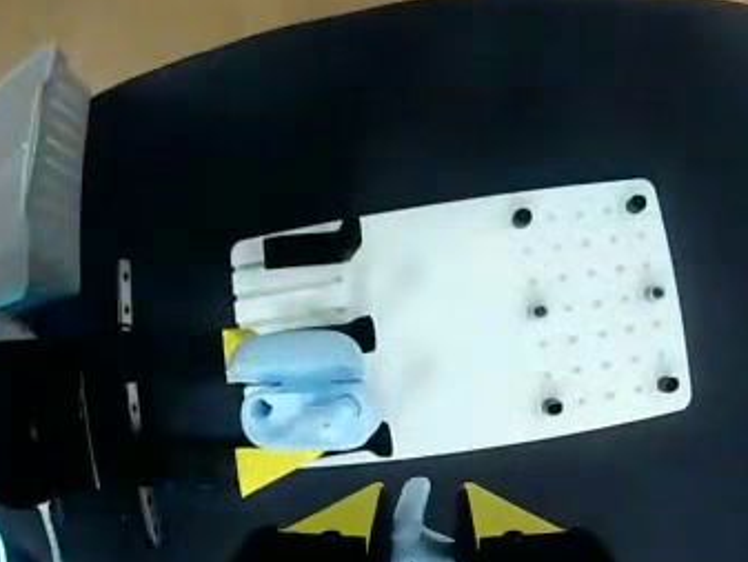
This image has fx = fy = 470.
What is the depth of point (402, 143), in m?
0.31
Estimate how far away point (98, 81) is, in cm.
116.2
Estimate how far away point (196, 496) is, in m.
0.30
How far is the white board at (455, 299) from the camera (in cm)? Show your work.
Physical size: about 15.7 cm
Opposite edges: (441, 204), (479, 448)
Size in the image = sqrt((479 - 441)^2 + (448 - 204)^2) = 247 px
Distance = focal length * physical size / size in the image = 470 * 15.7 / 247 = 29.9 cm
